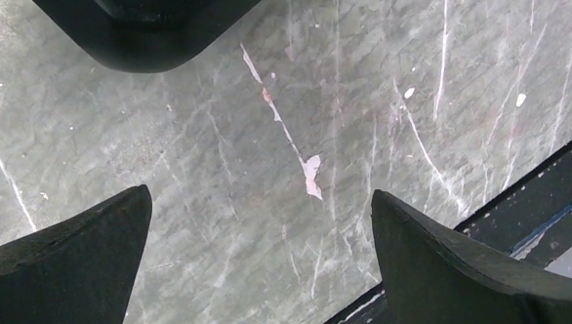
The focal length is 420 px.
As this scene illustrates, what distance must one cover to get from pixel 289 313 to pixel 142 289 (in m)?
0.111

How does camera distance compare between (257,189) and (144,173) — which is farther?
(257,189)

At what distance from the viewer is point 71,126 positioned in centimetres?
20.1

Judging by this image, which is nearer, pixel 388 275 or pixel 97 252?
pixel 97 252

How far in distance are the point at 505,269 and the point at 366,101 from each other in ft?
0.629

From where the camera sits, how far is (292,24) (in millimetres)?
225

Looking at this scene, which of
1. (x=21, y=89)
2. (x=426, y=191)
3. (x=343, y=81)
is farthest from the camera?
(x=426, y=191)

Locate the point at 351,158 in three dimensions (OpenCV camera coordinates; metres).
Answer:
(0.043, -0.002, 0.276)

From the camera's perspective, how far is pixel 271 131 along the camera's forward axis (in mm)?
245

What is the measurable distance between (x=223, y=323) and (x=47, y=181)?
150 mm

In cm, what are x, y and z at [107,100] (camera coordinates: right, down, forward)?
(-8.7, -3.0, 20.3)

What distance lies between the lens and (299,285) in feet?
0.992

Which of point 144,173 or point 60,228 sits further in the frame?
point 144,173

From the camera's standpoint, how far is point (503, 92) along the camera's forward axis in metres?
0.309

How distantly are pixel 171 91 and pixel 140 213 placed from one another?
0.092 meters

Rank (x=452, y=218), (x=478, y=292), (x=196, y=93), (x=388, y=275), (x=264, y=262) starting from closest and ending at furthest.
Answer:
(x=478, y=292)
(x=388, y=275)
(x=196, y=93)
(x=264, y=262)
(x=452, y=218)

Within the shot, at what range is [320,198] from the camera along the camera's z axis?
0.916ft

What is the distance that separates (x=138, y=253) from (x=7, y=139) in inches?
4.15

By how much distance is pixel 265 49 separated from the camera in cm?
22.5

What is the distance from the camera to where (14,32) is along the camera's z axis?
0.177 meters

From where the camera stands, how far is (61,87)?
19.2cm

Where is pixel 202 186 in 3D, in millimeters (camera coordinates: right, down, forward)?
(-48, 14, 241)

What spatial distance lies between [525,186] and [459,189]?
0.078m
